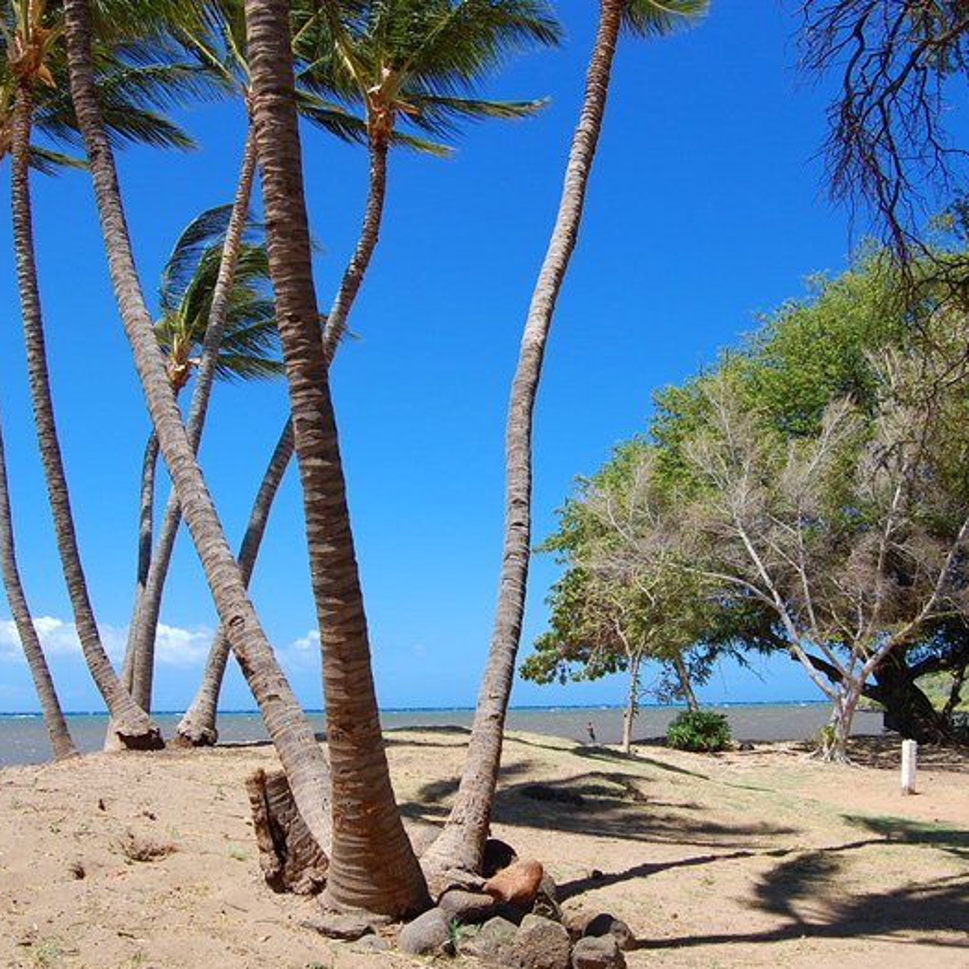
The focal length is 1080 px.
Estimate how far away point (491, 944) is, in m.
6.352
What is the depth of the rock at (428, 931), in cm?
623.0
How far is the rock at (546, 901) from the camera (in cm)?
719.9
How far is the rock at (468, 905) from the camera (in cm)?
662.1
